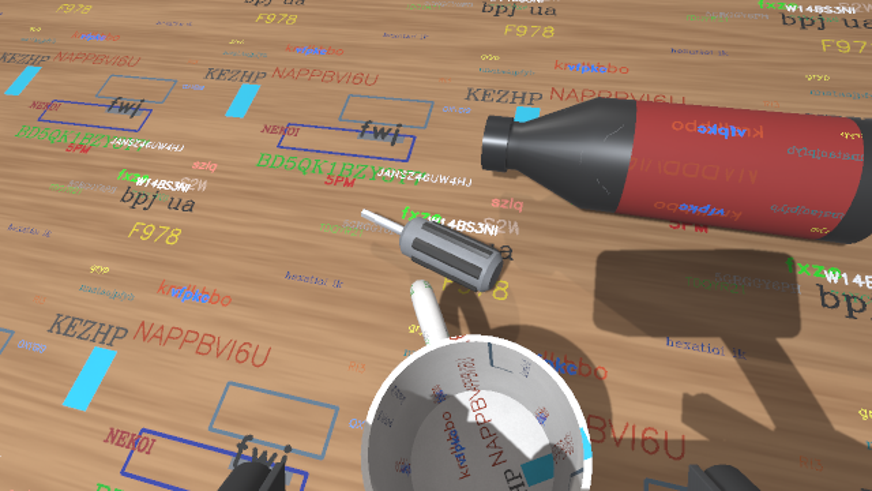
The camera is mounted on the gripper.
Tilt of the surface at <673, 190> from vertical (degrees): 25
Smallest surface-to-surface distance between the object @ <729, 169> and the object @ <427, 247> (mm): 38
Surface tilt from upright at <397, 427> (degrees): 3
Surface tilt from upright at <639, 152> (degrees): 57
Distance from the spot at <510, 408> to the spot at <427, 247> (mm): 88
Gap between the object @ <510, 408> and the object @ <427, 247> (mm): 23
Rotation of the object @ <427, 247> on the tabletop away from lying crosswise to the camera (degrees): 31
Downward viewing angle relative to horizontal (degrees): 60
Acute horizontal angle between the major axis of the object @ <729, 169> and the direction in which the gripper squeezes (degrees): 14
